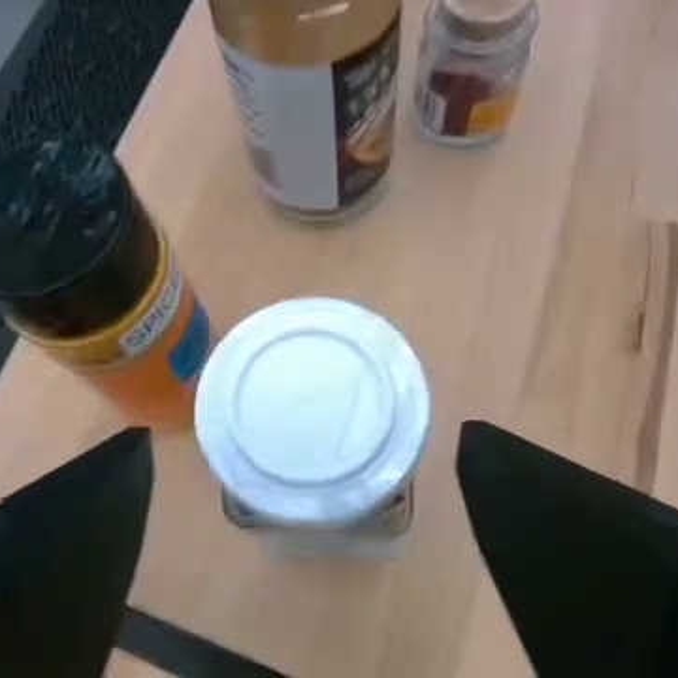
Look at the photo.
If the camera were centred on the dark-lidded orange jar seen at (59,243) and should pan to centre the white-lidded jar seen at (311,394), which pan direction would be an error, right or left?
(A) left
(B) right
(A) left

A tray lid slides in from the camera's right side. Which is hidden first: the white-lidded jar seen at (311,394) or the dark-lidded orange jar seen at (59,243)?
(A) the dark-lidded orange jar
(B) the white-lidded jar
(B) the white-lidded jar

